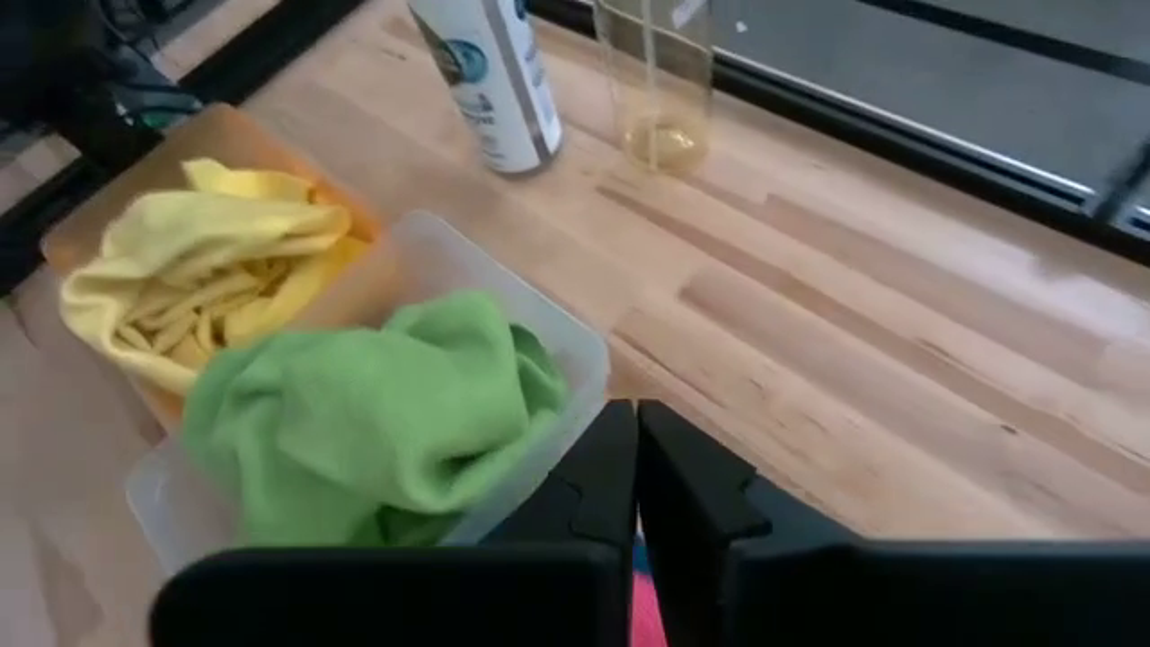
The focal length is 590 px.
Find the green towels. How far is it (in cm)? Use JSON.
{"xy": [369, 423], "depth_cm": 28.1}
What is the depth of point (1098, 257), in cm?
36.9
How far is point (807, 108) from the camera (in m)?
0.453
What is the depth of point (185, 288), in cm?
40.6
